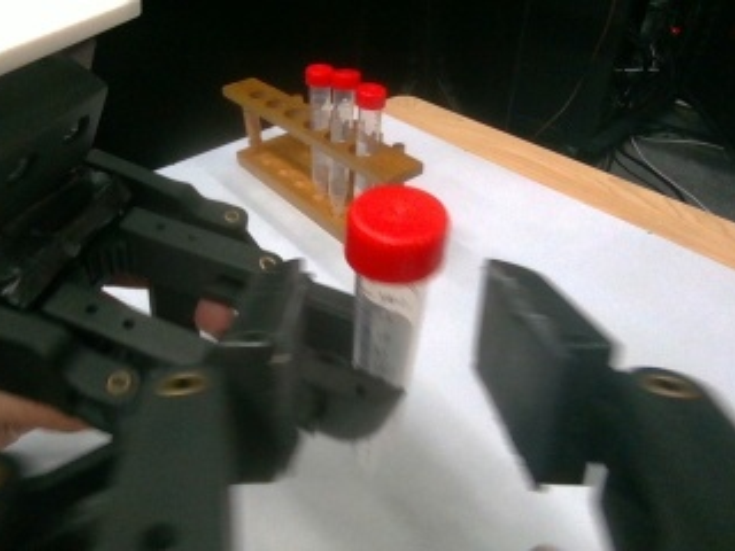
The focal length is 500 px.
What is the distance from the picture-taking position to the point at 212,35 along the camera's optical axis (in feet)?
3.513

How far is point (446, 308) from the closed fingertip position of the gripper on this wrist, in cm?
25.5

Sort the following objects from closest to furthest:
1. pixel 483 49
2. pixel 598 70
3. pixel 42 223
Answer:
pixel 42 223
pixel 598 70
pixel 483 49

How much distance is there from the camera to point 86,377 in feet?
0.362

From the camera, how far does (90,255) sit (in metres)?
0.144

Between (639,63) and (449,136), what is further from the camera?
(639,63)

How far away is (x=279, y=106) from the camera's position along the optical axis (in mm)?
448

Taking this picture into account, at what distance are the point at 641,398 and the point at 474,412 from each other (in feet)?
0.795

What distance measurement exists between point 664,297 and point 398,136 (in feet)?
1.058

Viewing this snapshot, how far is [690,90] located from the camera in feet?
6.033

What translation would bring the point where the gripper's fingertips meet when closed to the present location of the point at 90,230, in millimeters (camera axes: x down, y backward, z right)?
(-20, -30, -85)

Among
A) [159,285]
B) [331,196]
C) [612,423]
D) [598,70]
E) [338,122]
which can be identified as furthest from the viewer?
[598,70]

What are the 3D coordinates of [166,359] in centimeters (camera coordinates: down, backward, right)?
(2.0, -11.6, -4.8)

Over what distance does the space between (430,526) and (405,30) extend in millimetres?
1574

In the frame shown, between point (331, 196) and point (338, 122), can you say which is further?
point (331, 196)

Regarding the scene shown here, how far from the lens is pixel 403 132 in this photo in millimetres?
577

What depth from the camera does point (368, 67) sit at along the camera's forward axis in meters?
1.555

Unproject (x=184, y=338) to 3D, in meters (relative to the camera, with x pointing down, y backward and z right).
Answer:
(0.016, -0.121, -0.045)

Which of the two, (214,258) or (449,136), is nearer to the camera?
(214,258)

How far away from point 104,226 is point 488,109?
64.63 inches

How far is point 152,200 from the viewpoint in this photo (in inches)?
6.35

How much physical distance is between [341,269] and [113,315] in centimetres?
28.1

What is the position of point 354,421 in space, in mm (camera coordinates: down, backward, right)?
(38, -131, -4)

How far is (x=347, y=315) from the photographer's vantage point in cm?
13.9

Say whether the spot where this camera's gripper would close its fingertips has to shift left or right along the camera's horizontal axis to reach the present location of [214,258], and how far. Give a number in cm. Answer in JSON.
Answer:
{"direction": "left", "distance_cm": 5.1}

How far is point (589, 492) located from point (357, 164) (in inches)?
9.65

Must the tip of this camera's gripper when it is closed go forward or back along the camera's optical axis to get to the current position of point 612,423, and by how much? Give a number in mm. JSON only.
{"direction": "back", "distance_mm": 44}
